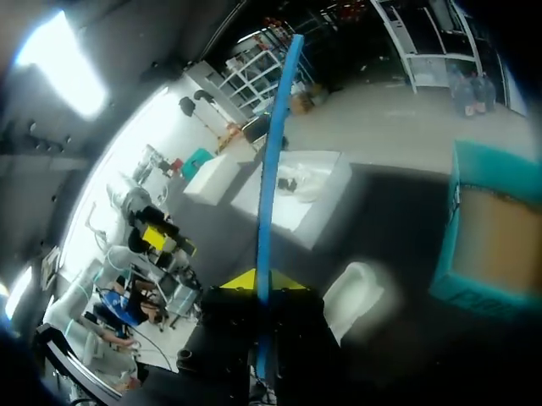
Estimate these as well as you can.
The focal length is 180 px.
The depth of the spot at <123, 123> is 299 centimetres.
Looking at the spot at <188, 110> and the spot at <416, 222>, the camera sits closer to the spot at <416, 222>.
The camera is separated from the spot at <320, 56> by 320 centimetres.
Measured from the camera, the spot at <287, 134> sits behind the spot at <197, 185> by 181 centimetres.
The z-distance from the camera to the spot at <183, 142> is 396 centimetres.
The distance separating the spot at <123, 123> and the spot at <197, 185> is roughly 401 centimetres.
